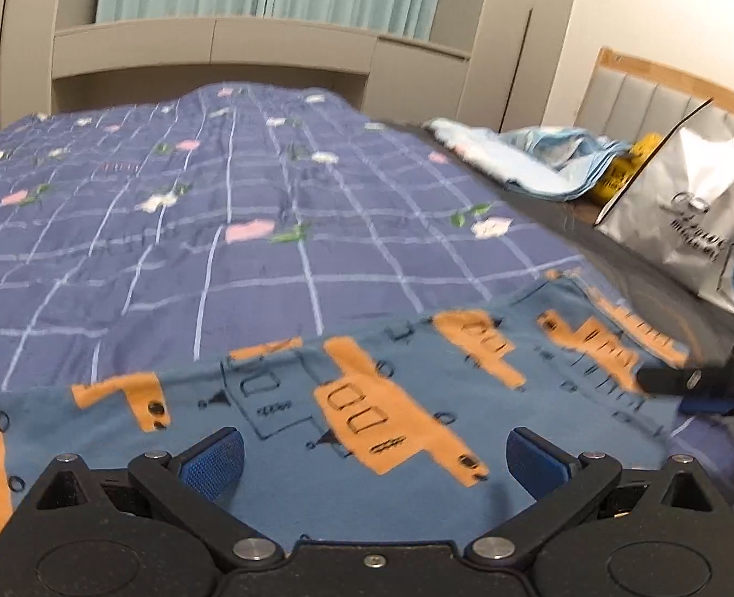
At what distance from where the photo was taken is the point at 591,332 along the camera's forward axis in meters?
0.271

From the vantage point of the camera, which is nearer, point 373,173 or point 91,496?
point 91,496

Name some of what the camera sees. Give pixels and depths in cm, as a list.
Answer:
- silver bag [698,219]: 50.5 cm

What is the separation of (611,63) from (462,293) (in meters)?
1.673

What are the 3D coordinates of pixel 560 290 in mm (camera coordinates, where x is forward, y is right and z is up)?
(291, 149, 8)

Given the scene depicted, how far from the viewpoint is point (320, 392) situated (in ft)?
0.613

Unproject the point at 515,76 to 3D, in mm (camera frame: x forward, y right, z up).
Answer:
(1763, 739, 1150)

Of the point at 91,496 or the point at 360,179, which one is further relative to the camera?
the point at 360,179

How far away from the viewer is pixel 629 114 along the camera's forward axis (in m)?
1.214

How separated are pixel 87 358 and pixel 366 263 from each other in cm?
20.1

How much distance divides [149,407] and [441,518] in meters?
0.133

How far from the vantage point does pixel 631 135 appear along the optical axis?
4.023 feet

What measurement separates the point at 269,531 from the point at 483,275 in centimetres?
26.4

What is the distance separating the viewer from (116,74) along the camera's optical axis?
132.1 centimetres

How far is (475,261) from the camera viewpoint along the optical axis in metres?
0.349

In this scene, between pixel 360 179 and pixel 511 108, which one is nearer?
pixel 360 179

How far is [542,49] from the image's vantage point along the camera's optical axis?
169.8 centimetres

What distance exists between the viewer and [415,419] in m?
0.184
